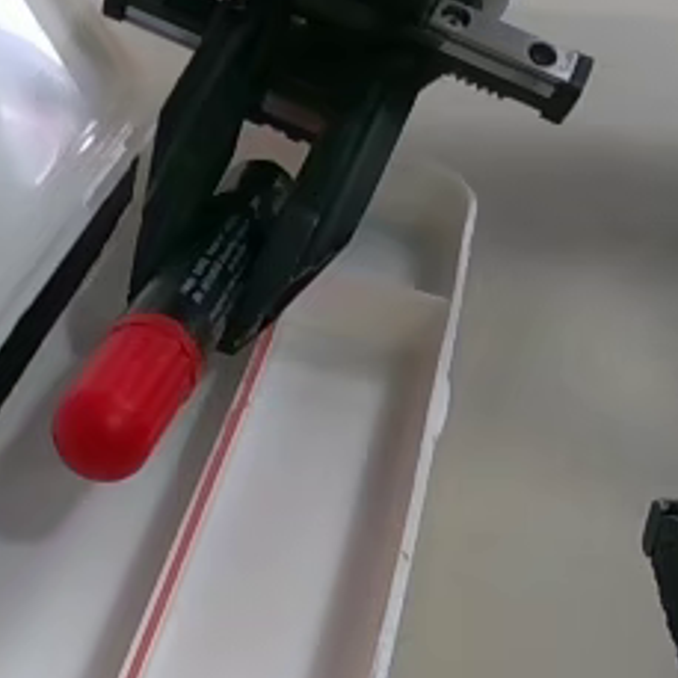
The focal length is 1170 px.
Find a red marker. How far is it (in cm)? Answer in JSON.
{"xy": [140, 374], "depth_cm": 20.1}
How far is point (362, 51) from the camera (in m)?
0.229
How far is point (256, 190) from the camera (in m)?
0.237
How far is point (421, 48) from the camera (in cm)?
22.4
